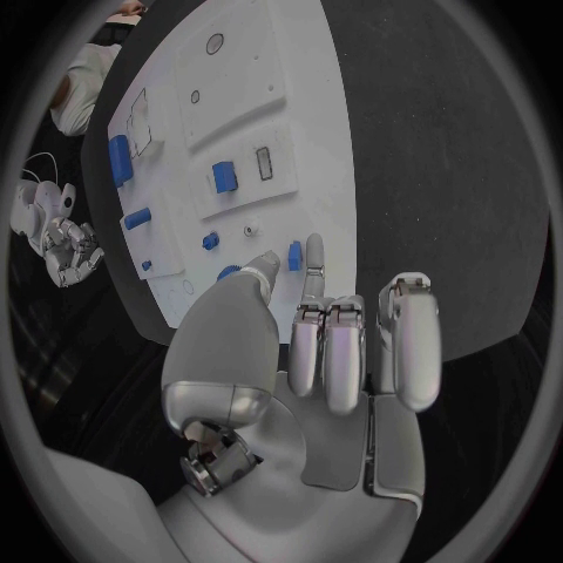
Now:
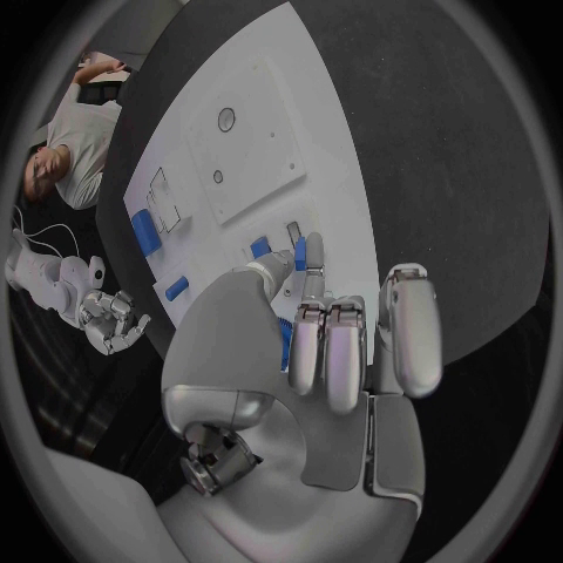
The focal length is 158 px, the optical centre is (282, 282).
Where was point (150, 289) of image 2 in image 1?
[117, 224]
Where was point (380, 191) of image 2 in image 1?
[367, 137]
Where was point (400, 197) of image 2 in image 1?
[390, 150]
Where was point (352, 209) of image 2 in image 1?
[332, 146]
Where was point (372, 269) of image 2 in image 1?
[349, 222]
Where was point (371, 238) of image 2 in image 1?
[351, 184]
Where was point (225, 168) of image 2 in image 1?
[204, 89]
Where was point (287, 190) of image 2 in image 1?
[263, 115]
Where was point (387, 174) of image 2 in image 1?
[377, 121]
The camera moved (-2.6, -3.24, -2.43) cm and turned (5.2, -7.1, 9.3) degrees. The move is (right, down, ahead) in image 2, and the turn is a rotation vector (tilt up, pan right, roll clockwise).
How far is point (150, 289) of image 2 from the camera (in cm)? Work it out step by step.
Match in image 1: (117, 224)
Lens distortion: too large to triangulate
Depth ≈ 31.1 cm
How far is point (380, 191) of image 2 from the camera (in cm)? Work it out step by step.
Match in image 1: (367, 137)
Lens distortion: too large to triangulate
Depth ≈ 12.8 cm
